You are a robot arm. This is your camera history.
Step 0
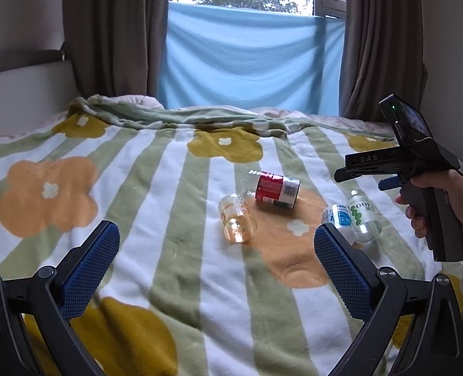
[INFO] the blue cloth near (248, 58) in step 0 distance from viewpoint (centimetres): 113.3
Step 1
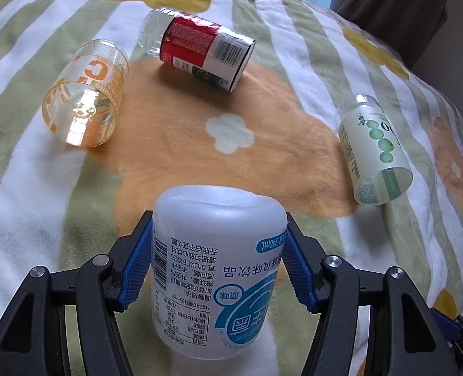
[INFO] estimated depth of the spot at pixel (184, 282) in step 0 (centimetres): 32.1
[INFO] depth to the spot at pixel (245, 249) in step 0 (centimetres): 40.0
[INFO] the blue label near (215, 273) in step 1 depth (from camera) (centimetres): 7.8
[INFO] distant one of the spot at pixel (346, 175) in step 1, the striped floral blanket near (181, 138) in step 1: spot at pixel (346, 175) in step 1
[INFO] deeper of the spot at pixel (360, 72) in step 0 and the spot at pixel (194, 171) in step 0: spot at pixel (360, 72) in step 0
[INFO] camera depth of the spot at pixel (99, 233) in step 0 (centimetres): 9.4
